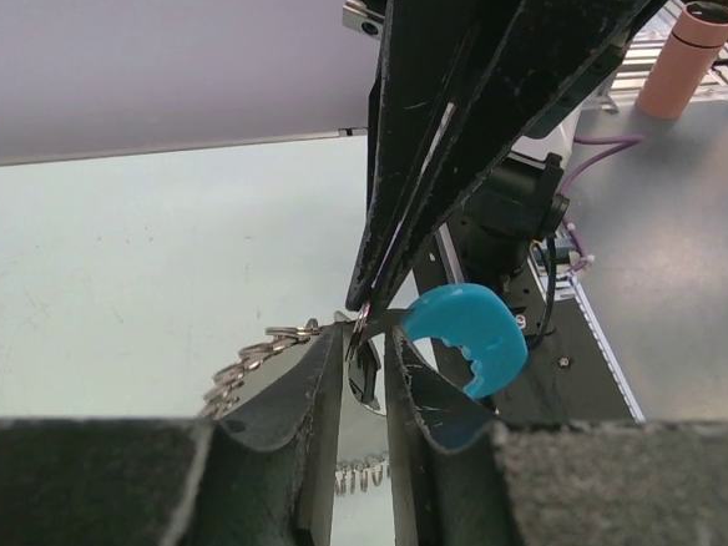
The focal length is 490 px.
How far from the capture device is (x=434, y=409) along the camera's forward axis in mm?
85

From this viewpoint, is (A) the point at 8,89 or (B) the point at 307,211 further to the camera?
(A) the point at 8,89

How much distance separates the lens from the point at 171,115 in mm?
679

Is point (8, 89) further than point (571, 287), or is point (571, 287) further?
point (8, 89)

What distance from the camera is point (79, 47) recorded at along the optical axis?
1.951 feet

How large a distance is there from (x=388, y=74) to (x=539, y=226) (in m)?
0.32

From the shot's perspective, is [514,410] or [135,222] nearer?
[514,410]

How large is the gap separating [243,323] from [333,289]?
0.10m

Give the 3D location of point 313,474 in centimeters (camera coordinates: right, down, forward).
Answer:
(-0.8, 3.0, 7.2)

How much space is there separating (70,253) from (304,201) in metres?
0.27

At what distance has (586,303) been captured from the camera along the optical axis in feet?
1.62

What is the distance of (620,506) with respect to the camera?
1.22 inches

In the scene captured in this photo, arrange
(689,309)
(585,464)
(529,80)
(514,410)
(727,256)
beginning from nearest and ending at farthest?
(585,464) → (529,80) → (514,410) → (689,309) → (727,256)

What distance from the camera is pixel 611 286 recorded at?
0.51m

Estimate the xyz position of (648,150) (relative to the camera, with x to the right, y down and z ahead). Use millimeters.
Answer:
(379, -163, 642)

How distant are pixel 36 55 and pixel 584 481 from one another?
0.75 meters

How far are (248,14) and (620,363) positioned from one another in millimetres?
569

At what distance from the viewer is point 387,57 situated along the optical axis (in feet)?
0.37

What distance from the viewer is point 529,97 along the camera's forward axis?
0.359 ft

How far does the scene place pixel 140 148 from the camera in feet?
2.34

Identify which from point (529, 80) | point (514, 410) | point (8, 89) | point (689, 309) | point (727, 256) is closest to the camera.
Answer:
point (529, 80)

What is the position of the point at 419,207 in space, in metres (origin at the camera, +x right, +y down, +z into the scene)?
(0.015, -0.017, 0.130)

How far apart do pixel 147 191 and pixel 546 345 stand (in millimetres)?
488
